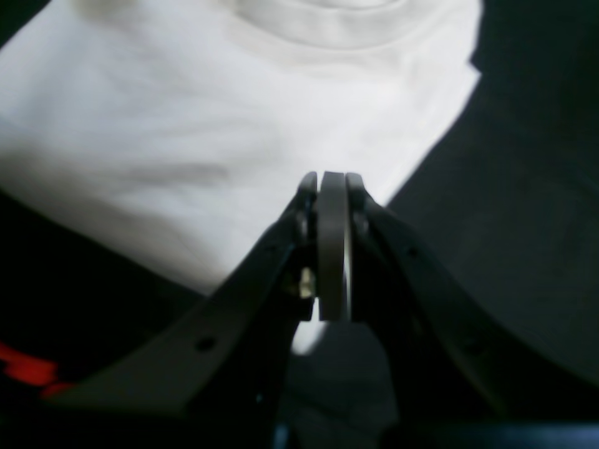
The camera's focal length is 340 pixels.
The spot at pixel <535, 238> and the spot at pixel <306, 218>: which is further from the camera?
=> The spot at pixel <535, 238>
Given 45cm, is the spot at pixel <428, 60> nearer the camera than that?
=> Yes
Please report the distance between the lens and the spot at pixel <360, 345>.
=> 20.7cm
